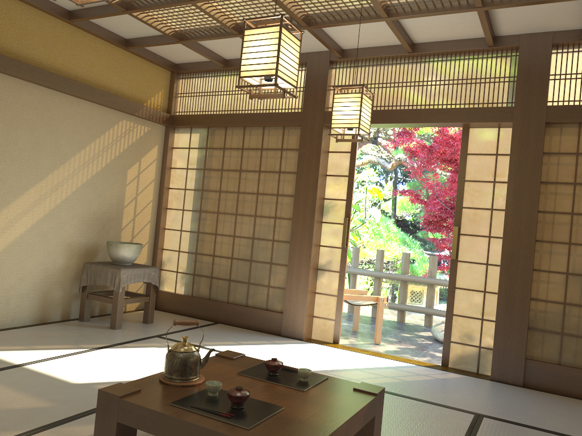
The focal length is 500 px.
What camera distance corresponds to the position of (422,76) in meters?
4.82

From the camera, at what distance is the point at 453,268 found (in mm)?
4681

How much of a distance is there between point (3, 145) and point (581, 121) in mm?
4882

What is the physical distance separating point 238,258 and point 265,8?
2.65 m

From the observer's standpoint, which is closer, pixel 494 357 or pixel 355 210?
pixel 494 357

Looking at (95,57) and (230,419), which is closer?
(230,419)

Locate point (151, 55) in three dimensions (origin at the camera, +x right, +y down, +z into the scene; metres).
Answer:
(-1.60, -1.86, 5.76)

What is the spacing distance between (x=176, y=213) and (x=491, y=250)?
11.7 feet

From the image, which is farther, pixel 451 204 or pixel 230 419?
pixel 451 204

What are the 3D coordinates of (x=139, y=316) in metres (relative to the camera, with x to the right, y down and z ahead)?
(-1.67, 1.09, 5.55)

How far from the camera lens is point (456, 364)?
463 centimetres

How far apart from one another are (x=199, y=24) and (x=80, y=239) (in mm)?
2471

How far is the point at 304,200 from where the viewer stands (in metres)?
5.22

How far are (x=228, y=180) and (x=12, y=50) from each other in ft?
8.00

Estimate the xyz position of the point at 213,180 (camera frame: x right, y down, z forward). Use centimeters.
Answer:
(-90, -44, 588)

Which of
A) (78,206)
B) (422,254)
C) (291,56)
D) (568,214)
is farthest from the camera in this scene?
(422,254)

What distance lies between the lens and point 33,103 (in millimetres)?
4606

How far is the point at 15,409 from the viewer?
2.77 meters

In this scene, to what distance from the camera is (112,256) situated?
5.05m

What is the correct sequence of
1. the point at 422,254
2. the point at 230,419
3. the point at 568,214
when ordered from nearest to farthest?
the point at 230,419
the point at 568,214
the point at 422,254

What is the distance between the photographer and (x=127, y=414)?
213 cm

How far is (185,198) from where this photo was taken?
19.9 ft

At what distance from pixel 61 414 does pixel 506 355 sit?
11.2 ft
